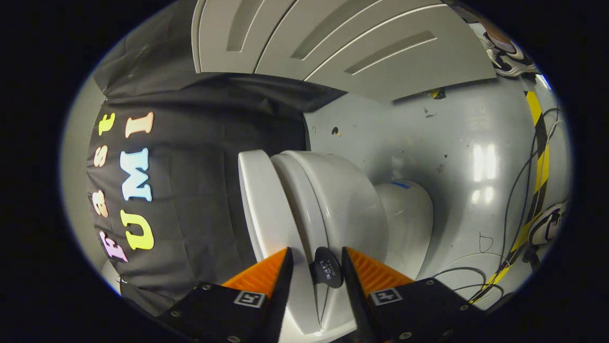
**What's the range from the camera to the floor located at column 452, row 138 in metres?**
0.283

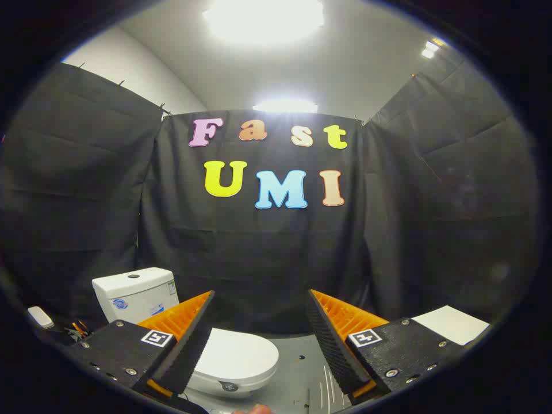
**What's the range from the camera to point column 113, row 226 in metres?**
0.913

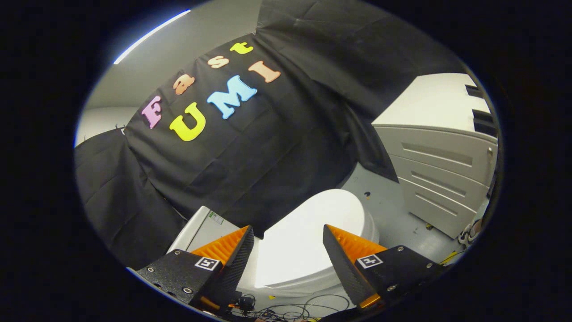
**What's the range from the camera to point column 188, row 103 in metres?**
0.912

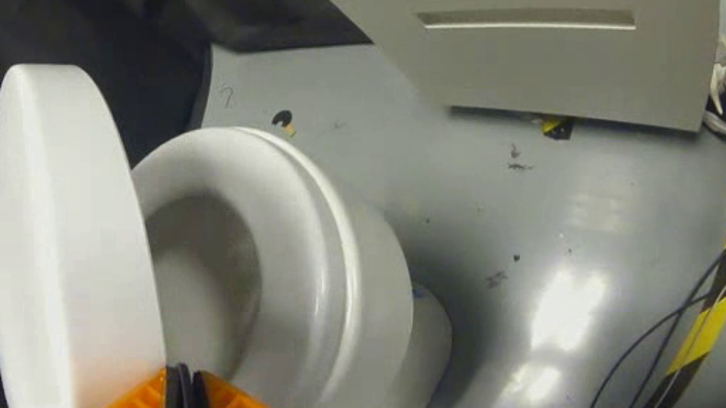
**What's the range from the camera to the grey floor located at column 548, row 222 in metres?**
0.501

